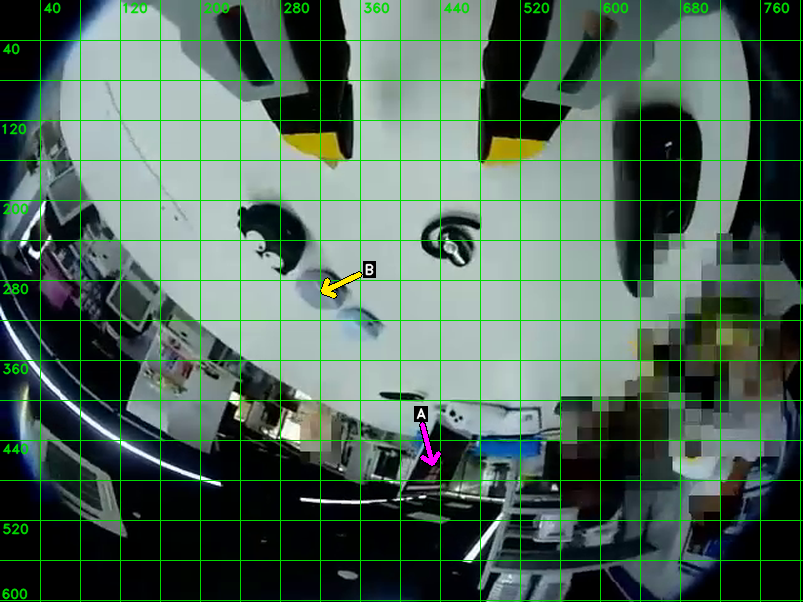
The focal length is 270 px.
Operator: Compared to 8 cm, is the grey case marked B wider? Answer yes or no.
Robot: no
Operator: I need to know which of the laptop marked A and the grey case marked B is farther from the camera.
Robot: Out of the laptop marked A and the grey case marked B, the one further from the camera is the laptop.
